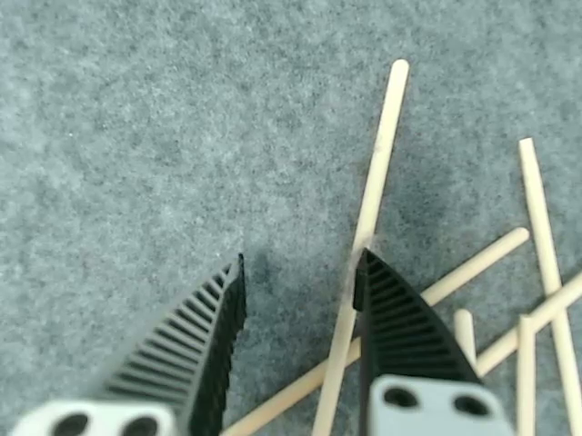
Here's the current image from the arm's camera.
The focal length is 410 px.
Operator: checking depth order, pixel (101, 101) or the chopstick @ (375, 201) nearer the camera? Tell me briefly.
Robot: pixel (101, 101)
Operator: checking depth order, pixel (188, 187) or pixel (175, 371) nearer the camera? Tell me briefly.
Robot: pixel (175, 371)
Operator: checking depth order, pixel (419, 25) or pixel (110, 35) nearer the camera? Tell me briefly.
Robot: pixel (110, 35)
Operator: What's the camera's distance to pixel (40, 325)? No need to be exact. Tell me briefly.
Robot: About 5 in.
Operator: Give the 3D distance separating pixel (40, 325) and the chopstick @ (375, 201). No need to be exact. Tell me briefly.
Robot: About 5 in.
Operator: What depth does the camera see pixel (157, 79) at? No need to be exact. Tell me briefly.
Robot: It's about 5 in away.
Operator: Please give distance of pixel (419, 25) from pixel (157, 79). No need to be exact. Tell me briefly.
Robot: Estimated: 4 in.
